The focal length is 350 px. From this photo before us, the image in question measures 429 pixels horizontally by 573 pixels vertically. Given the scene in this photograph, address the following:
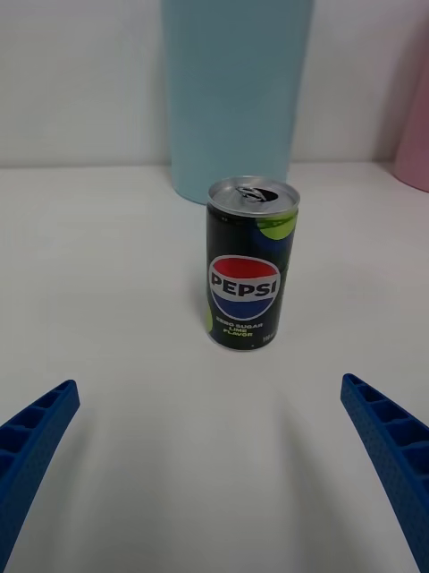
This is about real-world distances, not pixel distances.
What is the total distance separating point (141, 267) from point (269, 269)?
153 millimetres

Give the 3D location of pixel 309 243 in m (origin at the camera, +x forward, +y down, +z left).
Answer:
(0.352, -0.044, -0.097)

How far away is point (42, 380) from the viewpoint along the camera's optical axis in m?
0.215

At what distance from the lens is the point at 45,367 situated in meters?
0.223

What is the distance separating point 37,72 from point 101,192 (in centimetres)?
17.6

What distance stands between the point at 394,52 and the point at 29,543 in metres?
0.617

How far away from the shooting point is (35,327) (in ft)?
0.830

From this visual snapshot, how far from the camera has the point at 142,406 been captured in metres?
0.201

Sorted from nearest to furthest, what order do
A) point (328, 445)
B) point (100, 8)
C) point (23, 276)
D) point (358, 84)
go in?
point (328, 445)
point (23, 276)
point (100, 8)
point (358, 84)

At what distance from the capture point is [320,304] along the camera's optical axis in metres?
0.276

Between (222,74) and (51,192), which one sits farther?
(51,192)

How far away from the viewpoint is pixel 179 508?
159 millimetres

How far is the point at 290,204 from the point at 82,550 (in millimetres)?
187

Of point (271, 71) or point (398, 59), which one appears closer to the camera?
point (271, 71)

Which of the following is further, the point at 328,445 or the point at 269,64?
the point at 269,64

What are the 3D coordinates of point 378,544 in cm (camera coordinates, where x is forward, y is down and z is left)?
(14.8, 10.9, -7.0)

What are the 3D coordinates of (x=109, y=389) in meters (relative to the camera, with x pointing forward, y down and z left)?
(0.210, 0.061, 0.062)

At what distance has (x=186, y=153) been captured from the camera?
1.305 ft

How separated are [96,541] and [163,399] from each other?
74mm

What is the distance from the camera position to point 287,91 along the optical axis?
0.354m

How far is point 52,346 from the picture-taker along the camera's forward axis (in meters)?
0.238

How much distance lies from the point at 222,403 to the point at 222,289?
2.62 inches

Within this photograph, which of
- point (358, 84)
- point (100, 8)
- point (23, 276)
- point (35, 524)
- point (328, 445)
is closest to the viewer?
point (35, 524)
